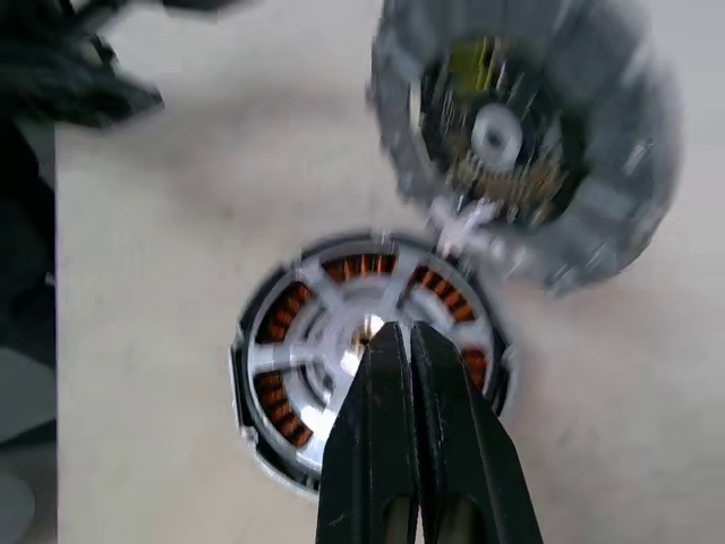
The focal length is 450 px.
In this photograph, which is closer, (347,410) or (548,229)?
(347,410)

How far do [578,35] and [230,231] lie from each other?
0.531 feet

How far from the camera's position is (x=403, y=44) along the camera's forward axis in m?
0.11

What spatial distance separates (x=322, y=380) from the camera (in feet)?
0.46

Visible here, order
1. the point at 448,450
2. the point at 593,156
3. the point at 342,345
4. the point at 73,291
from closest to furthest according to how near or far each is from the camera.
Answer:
the point at 448,450 < the point at 593,156 < the point at 342,345 < the point at 73,291

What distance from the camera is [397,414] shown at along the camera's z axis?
0.07 meters

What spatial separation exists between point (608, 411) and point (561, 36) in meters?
0.11

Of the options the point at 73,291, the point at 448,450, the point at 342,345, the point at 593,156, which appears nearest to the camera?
the point at 448,450

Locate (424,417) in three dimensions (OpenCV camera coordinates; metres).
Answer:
(0.011, 0.023, 0.072)

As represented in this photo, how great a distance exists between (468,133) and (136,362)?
0.485 feet

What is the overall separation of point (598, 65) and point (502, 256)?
55 millimetres

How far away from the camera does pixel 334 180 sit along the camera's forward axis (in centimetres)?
21.7

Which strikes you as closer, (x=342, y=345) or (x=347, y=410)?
(x=347, y=410)

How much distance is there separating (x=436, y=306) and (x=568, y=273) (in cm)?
4.1

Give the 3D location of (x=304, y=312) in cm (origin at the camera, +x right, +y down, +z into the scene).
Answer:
(-1.7, 1.3, 14.7)

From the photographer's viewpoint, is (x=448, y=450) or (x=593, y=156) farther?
(x=593, y=156)

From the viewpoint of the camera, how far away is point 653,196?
0.287 ft

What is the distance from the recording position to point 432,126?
0.417 feet

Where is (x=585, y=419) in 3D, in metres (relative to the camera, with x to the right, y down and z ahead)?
(0.073, 0.047, 0.141)

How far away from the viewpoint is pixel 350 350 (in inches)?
5.53

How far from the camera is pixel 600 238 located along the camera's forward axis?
0.10m

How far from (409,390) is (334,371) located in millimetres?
66

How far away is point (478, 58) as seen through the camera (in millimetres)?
104
